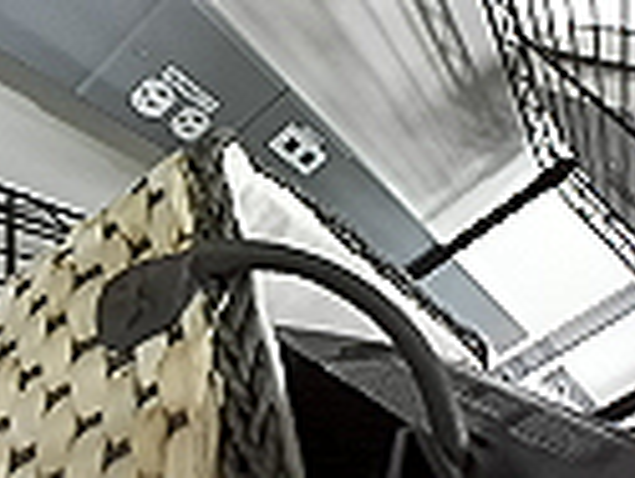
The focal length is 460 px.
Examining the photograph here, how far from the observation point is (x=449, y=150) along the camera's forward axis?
66.1cm

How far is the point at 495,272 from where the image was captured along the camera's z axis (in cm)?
101.3

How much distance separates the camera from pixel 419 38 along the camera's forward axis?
50.3 centimetres

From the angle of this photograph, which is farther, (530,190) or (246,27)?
(530,190)

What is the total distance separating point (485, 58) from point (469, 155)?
0.162 m

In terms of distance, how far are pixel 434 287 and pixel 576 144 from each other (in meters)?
0.390

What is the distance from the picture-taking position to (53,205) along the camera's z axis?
46.9cm

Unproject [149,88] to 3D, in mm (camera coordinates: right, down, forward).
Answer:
(-138, -124, 392)

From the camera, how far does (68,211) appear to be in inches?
18.86

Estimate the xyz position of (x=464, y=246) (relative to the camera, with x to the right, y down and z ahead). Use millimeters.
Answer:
(245, 13, 741)

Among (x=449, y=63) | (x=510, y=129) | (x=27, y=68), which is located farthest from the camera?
(x=510, y=129)

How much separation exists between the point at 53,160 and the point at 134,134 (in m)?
0.078

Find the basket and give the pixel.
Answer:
(83, 373)

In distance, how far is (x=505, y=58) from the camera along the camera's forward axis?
19.43 inches

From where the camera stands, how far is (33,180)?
0.462m

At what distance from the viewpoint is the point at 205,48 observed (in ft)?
1.260

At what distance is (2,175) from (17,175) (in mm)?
12
